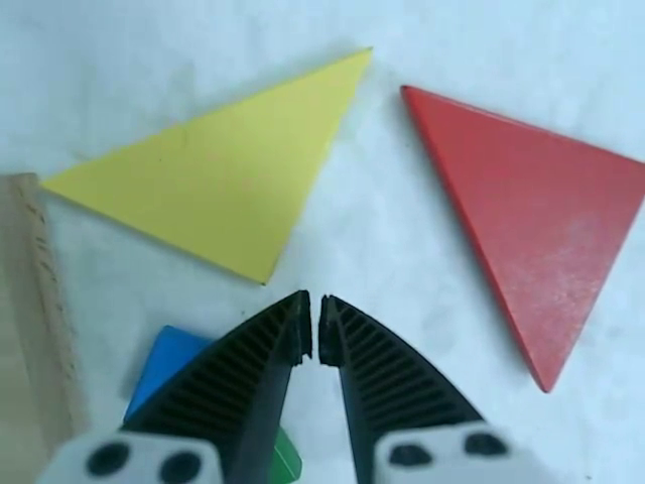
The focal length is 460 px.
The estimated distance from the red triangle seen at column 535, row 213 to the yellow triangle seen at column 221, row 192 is 86mm.
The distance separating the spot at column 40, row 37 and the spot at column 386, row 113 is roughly 98mm.
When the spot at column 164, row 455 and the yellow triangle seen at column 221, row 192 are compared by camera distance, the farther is the yellow triangle seen at column 221, row 192.
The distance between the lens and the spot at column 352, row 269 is 137mm.
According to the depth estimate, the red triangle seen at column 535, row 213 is 123mm from the camera.
